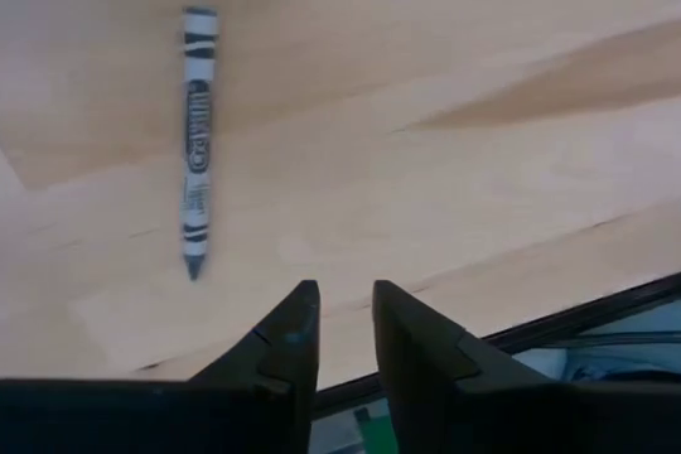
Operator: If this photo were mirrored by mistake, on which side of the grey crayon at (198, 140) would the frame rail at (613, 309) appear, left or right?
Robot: Left.
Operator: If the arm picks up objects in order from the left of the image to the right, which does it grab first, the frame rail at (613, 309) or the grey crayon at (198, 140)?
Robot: The grey crayon.
